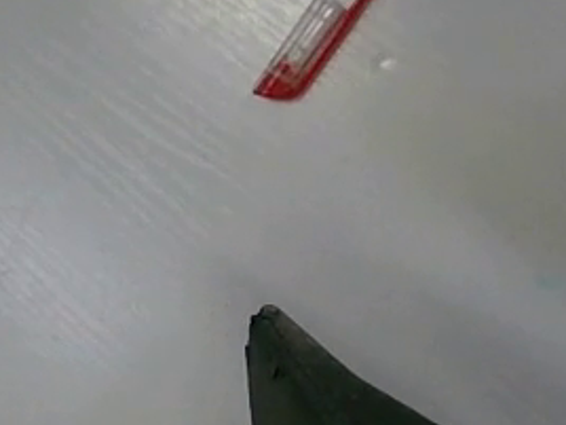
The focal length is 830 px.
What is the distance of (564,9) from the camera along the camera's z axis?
0.243 meters

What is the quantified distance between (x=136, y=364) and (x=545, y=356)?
127 mm

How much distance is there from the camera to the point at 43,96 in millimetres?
268

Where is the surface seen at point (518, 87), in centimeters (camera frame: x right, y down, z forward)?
(6.5, -3.5, 24.8)

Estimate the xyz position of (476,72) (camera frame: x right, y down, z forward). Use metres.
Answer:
(0.054, -0.040, 0.249)

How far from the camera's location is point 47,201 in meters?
0.273

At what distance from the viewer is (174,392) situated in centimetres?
27.5

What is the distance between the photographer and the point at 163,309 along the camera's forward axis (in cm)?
27.2

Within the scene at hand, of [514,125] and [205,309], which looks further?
[205,309]

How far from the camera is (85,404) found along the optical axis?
28.0 cm

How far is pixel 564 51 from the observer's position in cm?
24.5

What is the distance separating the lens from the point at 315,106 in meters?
0.256

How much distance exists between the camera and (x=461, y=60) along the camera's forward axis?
24.9 cm

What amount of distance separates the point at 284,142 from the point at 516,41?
0.071 metres

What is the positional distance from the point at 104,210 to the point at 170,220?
23 mm

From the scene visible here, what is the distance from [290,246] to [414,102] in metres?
0.057

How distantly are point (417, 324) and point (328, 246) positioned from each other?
3.5 cm

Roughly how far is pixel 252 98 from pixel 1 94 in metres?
0.086

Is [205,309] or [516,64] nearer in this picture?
[516,64]

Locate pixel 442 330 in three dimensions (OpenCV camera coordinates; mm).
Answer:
(47, 35, 259)
